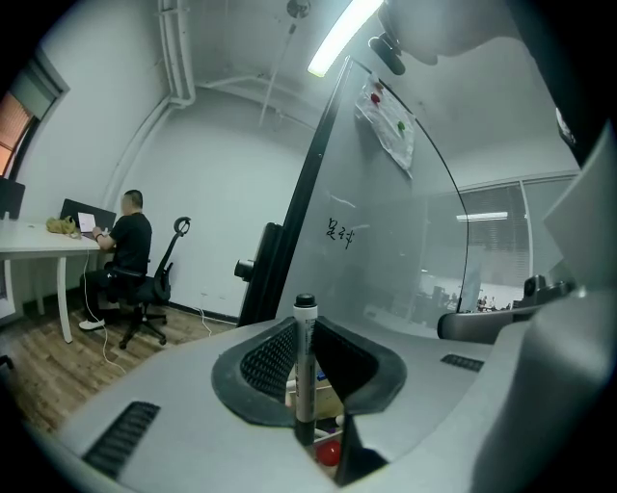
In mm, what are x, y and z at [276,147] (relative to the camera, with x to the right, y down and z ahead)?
(-487, -1542, 1973)

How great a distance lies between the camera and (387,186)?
0.793 ft

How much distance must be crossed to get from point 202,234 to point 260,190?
97.5 centimetres

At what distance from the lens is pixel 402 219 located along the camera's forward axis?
0.265m

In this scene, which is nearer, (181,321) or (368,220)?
(368,220)

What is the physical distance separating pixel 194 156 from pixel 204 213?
0.821 metres

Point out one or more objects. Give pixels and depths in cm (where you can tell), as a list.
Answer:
- person [127,246]
- red ball [330,453]
- whiteboard marker [305,362]: 9.7 cm
- tray [326,397]

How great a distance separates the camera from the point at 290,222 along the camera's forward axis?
0.163m

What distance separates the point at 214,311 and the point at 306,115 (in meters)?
3.289

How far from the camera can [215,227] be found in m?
1.681

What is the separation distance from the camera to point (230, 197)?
1.746 meters

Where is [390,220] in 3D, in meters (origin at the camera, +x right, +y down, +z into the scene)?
(0.155, -0.050, 0.247)

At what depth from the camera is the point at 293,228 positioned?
16.4cm

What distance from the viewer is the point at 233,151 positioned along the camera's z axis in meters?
1.707

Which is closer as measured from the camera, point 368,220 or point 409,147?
point 368,220

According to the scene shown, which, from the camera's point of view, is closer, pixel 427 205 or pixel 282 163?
pixel 427 205

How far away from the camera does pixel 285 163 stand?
6.722 feet

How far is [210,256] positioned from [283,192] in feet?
4.436
